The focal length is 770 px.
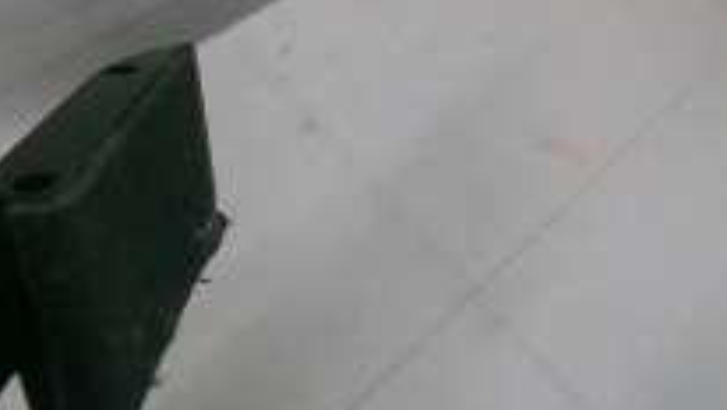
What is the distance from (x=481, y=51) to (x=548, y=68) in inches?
0.67

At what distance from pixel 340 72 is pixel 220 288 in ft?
0.181

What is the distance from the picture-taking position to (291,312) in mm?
147

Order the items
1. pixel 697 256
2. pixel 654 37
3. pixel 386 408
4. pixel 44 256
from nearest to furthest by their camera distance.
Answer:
pixel 44 256 < pixel 386 408 < pixel 697 256 < pixel 654 37

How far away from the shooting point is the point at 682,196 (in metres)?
0.170

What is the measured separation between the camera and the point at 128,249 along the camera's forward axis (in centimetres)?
8.4

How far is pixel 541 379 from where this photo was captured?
147mm

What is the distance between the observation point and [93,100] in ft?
0.291

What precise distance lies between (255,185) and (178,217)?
0.199 ft

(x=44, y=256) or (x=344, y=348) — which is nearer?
(x=44, y=256)

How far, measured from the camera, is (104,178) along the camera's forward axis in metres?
0.079

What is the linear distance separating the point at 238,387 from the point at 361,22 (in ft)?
0.283

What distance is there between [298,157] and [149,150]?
2.84 inches

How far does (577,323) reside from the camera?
0.502ft

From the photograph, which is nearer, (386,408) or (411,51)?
(386,408)

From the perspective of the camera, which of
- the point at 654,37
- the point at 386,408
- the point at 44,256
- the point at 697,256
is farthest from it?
the point at 654,37

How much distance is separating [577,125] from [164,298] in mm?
113

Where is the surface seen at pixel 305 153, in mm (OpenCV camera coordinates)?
(-12, -11, 161)

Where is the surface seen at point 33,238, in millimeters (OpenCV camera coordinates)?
(-29, 3, 72)

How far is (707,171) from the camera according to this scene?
0.173 m

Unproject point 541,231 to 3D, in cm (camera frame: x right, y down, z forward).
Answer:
(3.8, 0.6, 16.1)

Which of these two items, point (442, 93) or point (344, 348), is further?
point (442, 93)

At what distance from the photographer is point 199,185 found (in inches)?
4.07
